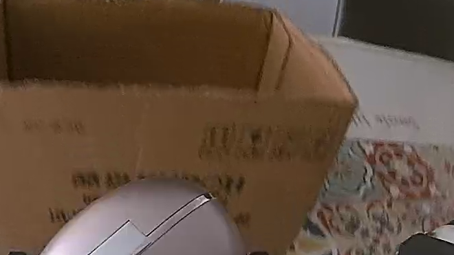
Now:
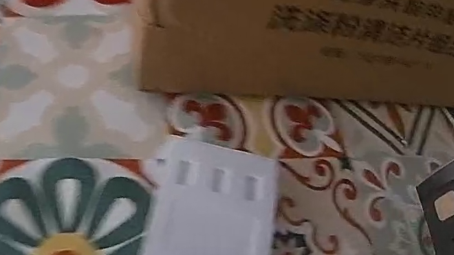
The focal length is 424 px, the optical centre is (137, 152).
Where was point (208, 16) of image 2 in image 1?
[9, 215]
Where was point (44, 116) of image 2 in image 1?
out of view
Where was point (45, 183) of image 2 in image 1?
out of view
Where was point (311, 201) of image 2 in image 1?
out of view
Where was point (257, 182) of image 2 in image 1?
out of view
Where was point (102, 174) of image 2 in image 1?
out of view
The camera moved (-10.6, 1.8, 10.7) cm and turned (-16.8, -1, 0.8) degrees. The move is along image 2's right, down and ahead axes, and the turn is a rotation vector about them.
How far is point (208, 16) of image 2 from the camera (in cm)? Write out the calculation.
In image 1: (9, 215)
Lens distortion: too large to triangulate
Estimated depth ≈ 15.9 cm
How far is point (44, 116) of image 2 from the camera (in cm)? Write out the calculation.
In image 1: out of view, so can't triangulate
Estimated depth ≈ 19.7 cm
